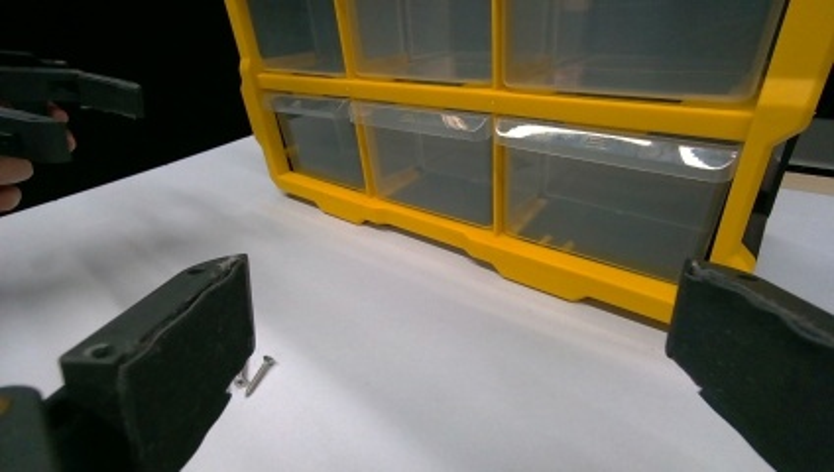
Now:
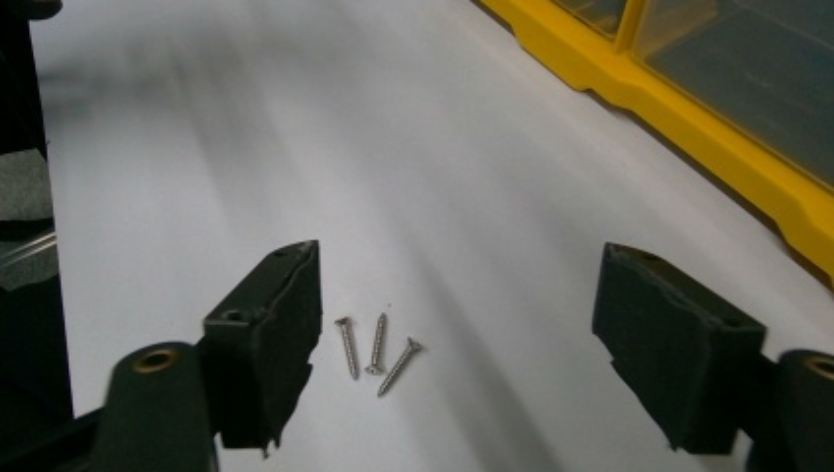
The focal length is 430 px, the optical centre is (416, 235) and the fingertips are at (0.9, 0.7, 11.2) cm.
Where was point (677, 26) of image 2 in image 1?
[400, 182]
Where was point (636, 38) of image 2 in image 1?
[376, 188]
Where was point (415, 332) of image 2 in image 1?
[269, 356]
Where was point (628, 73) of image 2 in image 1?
[378, 204]
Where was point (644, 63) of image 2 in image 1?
[386, 199]
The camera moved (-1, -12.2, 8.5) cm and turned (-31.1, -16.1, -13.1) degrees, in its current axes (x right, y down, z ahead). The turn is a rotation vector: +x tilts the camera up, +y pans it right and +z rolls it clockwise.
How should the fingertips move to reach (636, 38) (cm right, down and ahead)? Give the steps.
Match in image 1: (376, 188)
Lens distortion: small
With the camera's turn undone = (376, 188) rotated by (31.1, 16.1, 13.1) degrees = (554, -91)
Parallax in y = -91 − 38 = -129 px
Pixels from centre = -91 − 235 = -326 px
Depth = (focal length × move down − pixels from centre × move ahead) / parallax = (430 × (-12.2) − (-326) × 8.5) / (-129) = (-5246 − (-2771)) / (-129) = -2475 / (-129) = 19.2 cm
Right of the camera = (x − centre x) × depth / focal length = (636 − 416) × 19.2 / 430 = 9.8 cm
Down from the camera = (y − centre y) × depth / focal length = (38 − 235) × 19.2 / 430 = -8.8 cm
From the fingertips = (right, down, depth) − fingertips = (9.8, -8.8, 19.2) − (0.9, 0.7, 11.2) = (8.9, -9.5, 8.0) cm
Between the fingers? no
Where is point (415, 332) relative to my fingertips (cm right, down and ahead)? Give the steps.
Match in image 1: (269, 356)
Lens distortion: small
With the camera's turn undone = (269, 356) rotated by (31.1, 16.1, 13.1) degrees = (400, 95)
Parallax in y = 95 − 332 = -237 px
Pixels from centre = 95 − 235 = -140 px
Depth = (focal length × move down − pixels from centre × move ahead) / parallax = (430 × (-12.2) − (-140) × 8.5) / (-237) = (-5246 − (-1190)) / (-237) = -4056 / (-237) = 17.1 cm
Right of the camera = (x − centre x) × depth / focal length = (415 − 416) × 17.1 / 430 = 0.0 cm
Down from the camera = (y − centre y) × depth / focal length = (332 − 235) × 17.1 / 430 = 3.9 cm
From the fingertips = (right, down, depth) − fingertips = (0.0, 3.9, 17.1) − (0.9, 0.7, 11.2) = (-0.9, 3.2, 5.9) cm
Between the fingers? no
